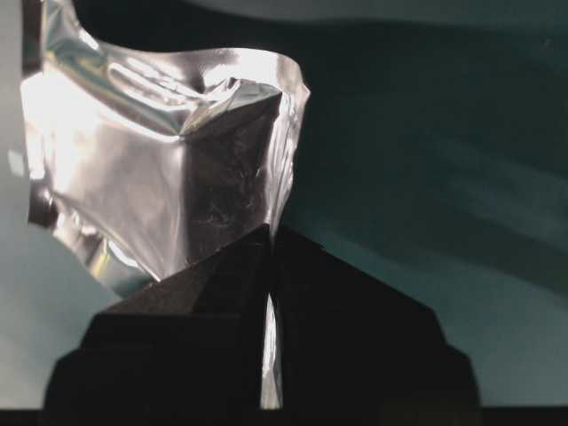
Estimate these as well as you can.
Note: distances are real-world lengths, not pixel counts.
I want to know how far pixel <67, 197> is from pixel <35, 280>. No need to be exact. I'd say 0.08 m.
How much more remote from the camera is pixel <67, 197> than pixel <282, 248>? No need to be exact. Approximately 0.10 m.
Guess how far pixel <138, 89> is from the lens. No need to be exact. That's 0.19 m.
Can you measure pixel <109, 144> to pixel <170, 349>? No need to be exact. Straight line: 0.14 m.
